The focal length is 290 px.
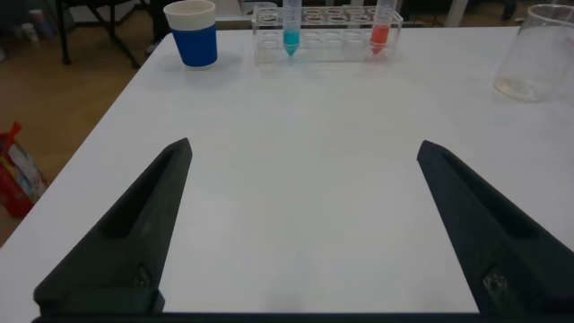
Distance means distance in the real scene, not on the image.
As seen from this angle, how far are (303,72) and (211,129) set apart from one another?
19.8cm

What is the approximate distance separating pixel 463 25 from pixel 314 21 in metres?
2.881

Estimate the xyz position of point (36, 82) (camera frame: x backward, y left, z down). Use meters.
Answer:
(-1.948, 1.671, -0.528)

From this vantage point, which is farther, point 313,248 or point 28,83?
point 28,83

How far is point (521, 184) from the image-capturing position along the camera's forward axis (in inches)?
11.65

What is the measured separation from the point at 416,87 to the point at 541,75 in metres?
0.149

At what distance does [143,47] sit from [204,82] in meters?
2.306

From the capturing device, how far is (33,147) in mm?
1461

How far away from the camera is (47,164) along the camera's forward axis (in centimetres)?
137.1

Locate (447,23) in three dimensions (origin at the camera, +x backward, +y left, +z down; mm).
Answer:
(-1747, -1009, -833)

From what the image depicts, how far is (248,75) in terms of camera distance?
467 mm

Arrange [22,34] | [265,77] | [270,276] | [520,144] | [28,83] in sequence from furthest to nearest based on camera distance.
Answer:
1. [22,34]
2. [28,83]
3. [265,77]
4. [520,144]
5. [270,276]

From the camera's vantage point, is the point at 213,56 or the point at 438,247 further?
the point at 213,56

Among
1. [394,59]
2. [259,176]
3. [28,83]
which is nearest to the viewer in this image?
[259,176]

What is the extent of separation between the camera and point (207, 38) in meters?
0.455

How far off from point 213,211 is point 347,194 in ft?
0.433

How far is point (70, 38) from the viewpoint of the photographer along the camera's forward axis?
2527 mm

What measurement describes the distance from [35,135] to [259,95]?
1.695 metres

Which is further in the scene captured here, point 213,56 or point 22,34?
point 22,34

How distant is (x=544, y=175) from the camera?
30.4cm

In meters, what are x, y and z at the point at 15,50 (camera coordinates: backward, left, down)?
(-2.338, 2.170, -0.896)

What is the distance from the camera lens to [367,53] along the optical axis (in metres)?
0.509

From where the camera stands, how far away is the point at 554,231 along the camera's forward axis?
0.837 ft
